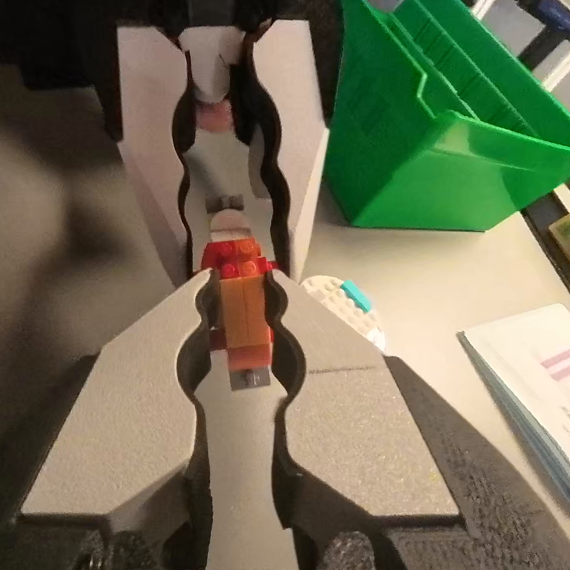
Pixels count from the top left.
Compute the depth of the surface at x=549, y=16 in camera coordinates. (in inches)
The camera is 56.1 in from the surface at x=549, y=16.

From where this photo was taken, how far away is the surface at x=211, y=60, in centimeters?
Estimated at 18.6 cm.

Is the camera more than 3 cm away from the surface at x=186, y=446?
yes

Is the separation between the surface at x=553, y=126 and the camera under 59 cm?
yes

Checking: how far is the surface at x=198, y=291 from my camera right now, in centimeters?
Depth: 11.8 cm.

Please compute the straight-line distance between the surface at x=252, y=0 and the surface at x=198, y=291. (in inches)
Around 4.7 in, point to point.

